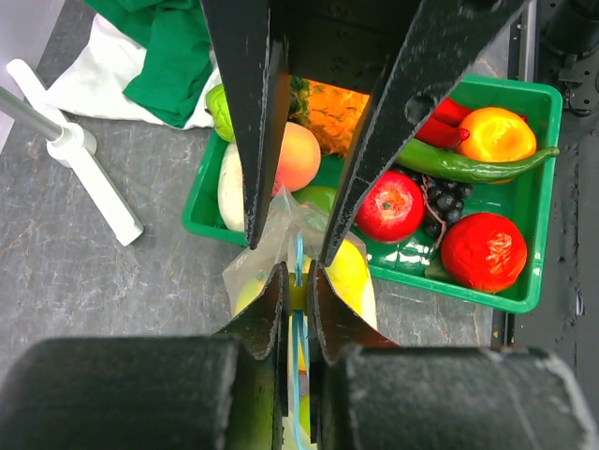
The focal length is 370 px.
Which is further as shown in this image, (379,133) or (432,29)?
(379,133)

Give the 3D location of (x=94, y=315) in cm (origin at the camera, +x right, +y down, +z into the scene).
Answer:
(-26.6, 11.2, 45.8)

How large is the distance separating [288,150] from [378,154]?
0.810ft

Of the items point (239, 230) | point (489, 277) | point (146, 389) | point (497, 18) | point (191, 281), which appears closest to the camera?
point (146, 389)

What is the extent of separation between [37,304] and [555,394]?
58.2cm

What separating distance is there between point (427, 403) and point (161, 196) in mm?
504

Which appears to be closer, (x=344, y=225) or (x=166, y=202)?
(x=344, y=225)

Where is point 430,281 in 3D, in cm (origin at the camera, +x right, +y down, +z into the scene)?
(12.0, 5.3, 35.2)

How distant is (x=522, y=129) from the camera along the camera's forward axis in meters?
0.387

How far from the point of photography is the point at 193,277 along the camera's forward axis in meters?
0.454

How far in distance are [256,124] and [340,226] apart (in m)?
0.050

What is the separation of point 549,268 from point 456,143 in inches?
7.06

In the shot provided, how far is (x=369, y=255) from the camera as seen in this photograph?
1.397ft

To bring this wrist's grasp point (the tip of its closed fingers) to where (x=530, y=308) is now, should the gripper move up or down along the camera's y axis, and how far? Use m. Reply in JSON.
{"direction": "down", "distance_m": 0.058}

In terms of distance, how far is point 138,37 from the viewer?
20.01 inches

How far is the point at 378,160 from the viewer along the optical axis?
12.1cm

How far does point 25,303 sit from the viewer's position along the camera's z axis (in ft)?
1.560

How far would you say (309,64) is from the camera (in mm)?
150

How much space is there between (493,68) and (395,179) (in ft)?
0.786

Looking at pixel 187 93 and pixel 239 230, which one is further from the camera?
pixel 187 93

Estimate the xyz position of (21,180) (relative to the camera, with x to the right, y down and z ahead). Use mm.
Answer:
(-413, -67, 528)

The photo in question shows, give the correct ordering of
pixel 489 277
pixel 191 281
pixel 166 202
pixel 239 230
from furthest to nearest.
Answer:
1. pixel 166 202
2. pixel 191 281
3. pixel 239 230
4. pixel 489 277

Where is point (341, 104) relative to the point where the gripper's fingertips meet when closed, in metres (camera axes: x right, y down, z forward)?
(0.039, -0.144, 0.229)

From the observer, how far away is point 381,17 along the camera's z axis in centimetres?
11.0

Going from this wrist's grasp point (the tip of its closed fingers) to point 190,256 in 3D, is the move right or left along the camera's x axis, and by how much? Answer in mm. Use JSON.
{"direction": "left", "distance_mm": 142}

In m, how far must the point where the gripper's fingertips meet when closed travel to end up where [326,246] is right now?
0.015

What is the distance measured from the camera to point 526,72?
18.22 inches
